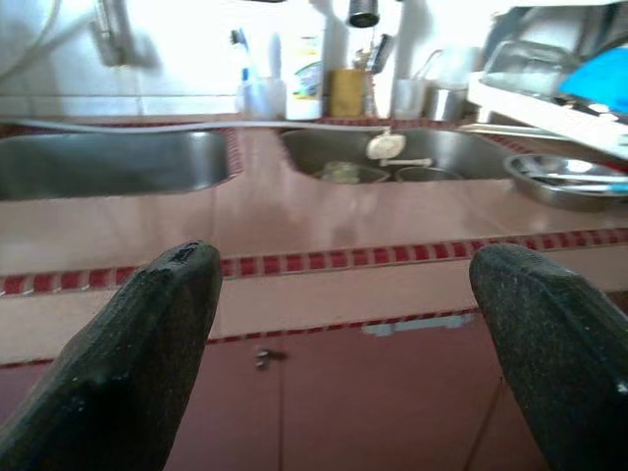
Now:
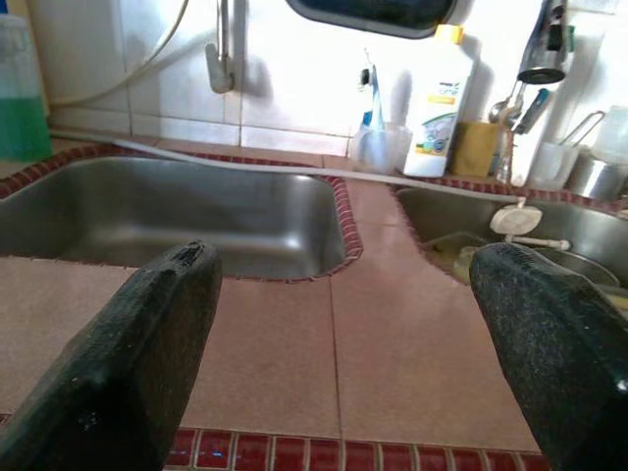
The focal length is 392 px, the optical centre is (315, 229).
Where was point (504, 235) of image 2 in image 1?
[379, 161]
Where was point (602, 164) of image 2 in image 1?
[446, 92]
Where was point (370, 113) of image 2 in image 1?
[247, 69]
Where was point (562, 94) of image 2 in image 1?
[403, 38]
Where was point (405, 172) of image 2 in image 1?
[288, 117]
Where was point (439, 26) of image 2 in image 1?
out of view
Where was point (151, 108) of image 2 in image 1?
[48, 89]
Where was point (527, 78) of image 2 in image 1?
[354, 23]
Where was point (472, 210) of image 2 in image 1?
[348, 142]
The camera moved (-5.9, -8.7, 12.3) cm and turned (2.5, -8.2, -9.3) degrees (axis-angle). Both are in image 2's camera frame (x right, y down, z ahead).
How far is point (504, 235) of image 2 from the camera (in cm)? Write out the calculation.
Match in image 1: (379, 161)
Lens distortion: small
With the camera's turn undone = (379, 161) rotated by (-2.5, 8.2, 9.3) degrees = (447, 192)
Parallax in x = 447 − 504 = -57 px
Pixels from centre = 447 − 315 = 132 px
Depth = (focal length × move right − pixels from centre × move ahead) / parallax = (392 × (-5.9) − 132 × 12.3) / (-57) = (-2312.8 − 1623.6) / (-57) = -3936.4 / (-57) = 69.1 cm
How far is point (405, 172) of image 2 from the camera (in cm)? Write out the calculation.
Match in image 1: (288, 117)
Lens distortion: small
With the camera's turn undone = (288, 117) rotated by (-2.5, 8.2, 9.3) degrees = (361, 137)
Parallax in x = 361 − 405 = -44 px
Pixels from centre = 361 − 315 = 46 px
Depth = (focal length × move right − pixels from centre × move ahead) / parallax = (392 × (-5.9) − 46 × 12.3) / (-44) = (-2312.8 − 565.8) / (-44) = -2878.6 / (-44) = 65.4 cm
